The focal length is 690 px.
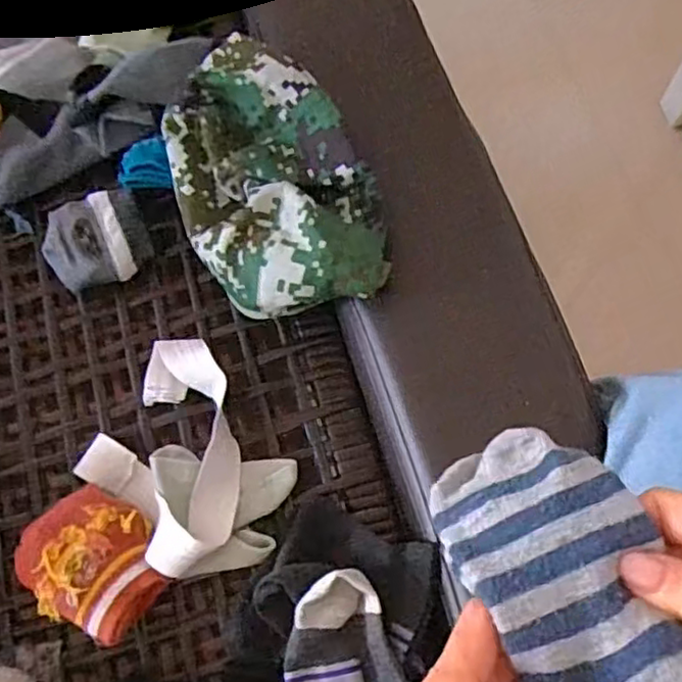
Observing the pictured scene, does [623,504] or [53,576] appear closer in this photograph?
[623,504]

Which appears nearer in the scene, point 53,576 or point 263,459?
point 53,576

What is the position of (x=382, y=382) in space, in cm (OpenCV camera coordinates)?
(2.8, 2.8, 47.4)

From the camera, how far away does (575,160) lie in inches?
49.90

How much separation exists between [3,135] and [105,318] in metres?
0.183

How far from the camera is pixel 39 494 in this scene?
0.512 metres

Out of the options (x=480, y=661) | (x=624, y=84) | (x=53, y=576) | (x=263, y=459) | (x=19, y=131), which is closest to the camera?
(x=480, y=661)

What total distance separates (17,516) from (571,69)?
1158mm

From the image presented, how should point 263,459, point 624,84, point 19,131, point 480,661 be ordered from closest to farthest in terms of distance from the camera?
point 480,661, point 263,459, point 19,131, point 624,84

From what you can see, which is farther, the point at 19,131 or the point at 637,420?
the point at 19,131

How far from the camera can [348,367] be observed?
0.519 meters

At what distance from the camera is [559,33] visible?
1.234 m

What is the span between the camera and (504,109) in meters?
1.305

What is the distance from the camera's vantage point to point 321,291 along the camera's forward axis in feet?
1.527

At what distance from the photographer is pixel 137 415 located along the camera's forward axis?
0.523 meters

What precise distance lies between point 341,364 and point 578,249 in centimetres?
86.4

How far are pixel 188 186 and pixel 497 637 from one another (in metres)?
0.391

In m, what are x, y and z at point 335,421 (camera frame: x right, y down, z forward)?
(-0.004, 0.059, 0.509)

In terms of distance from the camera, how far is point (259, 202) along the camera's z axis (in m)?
0.485

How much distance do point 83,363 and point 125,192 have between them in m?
0.141

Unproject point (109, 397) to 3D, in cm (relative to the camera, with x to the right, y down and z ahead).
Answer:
(-17.8, 4.4, 53.4)

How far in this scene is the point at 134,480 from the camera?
499 mm

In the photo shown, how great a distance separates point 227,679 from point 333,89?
411 mm
